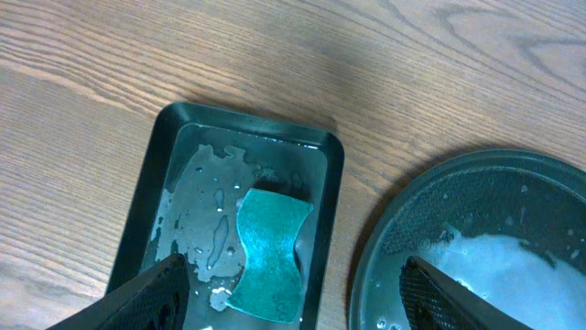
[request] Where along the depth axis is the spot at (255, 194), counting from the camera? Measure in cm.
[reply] 28.8 centimetres
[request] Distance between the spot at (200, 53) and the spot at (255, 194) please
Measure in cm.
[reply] 18.4 centimetres
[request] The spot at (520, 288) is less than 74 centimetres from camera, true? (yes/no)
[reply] yes
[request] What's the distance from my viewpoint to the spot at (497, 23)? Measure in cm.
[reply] 38.1 centimetres
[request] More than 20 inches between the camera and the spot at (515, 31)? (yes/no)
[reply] no
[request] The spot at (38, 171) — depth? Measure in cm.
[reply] 30.8 centimetres
